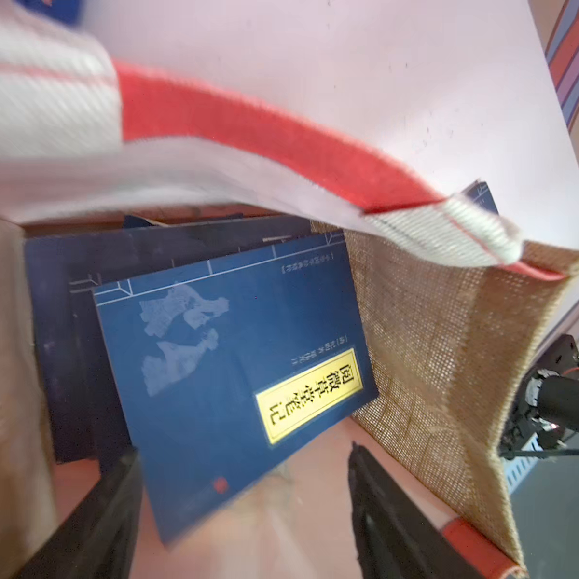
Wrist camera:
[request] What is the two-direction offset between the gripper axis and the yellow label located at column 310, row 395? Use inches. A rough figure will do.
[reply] 2 right, 3 down
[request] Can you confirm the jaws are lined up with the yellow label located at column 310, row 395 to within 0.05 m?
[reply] No.
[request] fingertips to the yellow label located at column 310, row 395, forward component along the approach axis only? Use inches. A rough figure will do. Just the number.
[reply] 4
